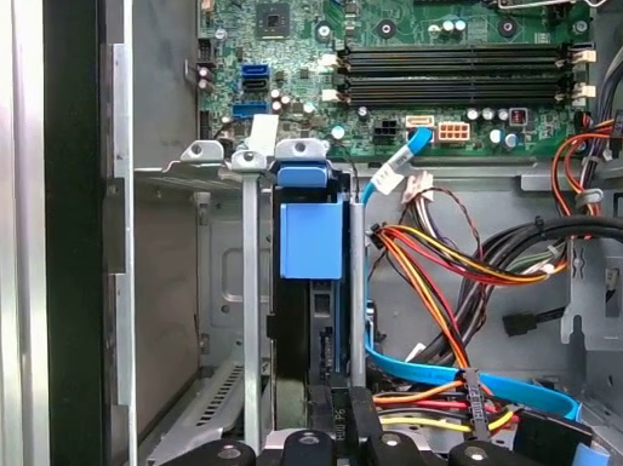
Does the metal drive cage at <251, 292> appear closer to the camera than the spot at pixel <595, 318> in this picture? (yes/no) Yes
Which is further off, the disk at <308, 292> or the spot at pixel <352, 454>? disk at <308, 292>
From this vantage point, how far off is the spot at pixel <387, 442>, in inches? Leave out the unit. 4.5
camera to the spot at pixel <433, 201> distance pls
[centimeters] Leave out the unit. 31.1
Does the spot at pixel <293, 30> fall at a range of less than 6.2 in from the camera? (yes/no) No
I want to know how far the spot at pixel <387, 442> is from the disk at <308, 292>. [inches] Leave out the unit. 2.6
